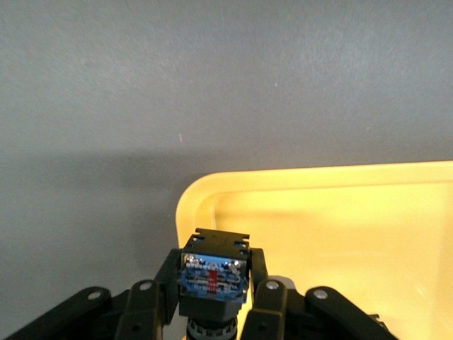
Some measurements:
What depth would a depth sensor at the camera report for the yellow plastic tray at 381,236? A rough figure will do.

23 centimetres

